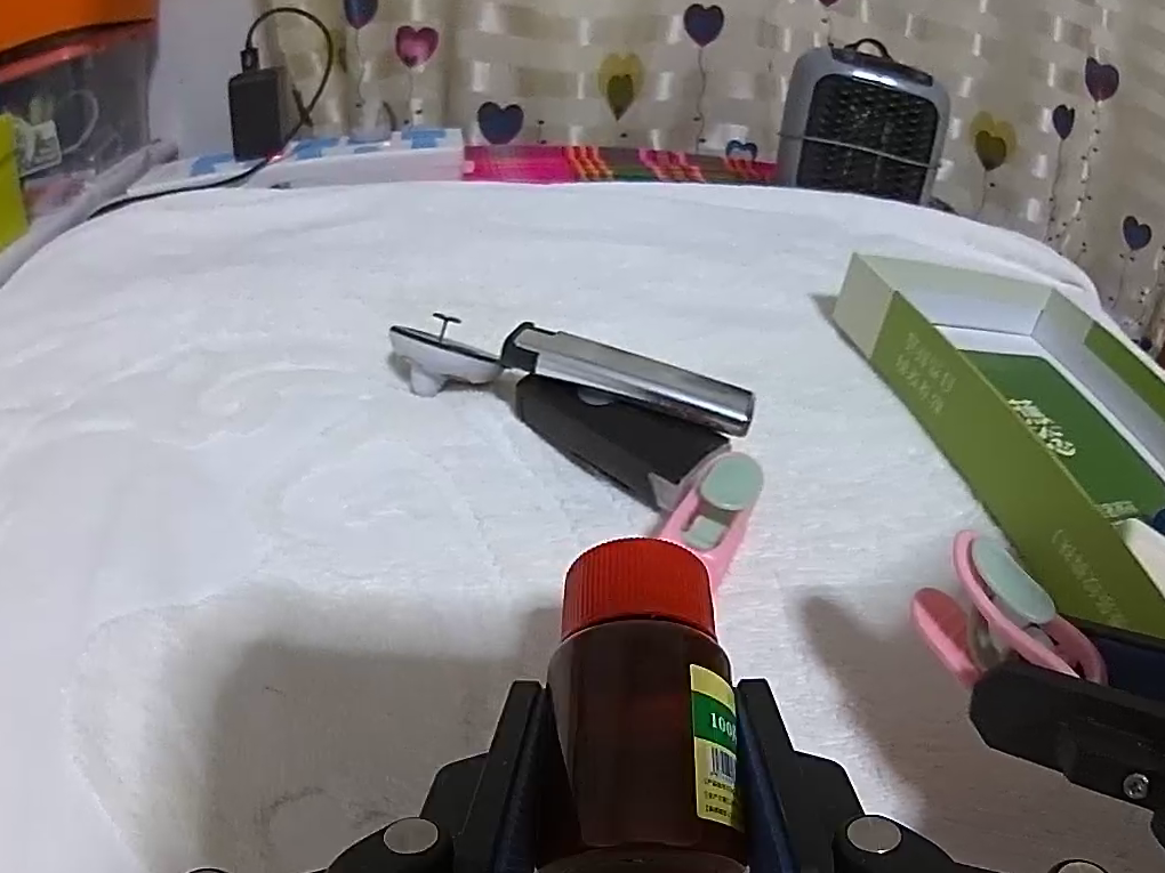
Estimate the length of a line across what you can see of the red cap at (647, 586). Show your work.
Real size ≈ 2.5 cm
Endpoints: (565, 586), (710, 587)
Size in the image = sqrt((710 - 565)^2 + (587 - 586)^2) = 145 px
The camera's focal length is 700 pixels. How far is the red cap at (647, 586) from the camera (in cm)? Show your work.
Distance = focal length * real size / size in the image = 700 * 2.5 / 145 = 12.1 cm
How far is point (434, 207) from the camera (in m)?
0.355
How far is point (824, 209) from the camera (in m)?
0.426
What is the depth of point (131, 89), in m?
0.507
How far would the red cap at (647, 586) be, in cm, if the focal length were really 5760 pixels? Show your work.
Distance = focal length * real size / size in the image = 5760 * 2.5 / 145 = 99.3 cm
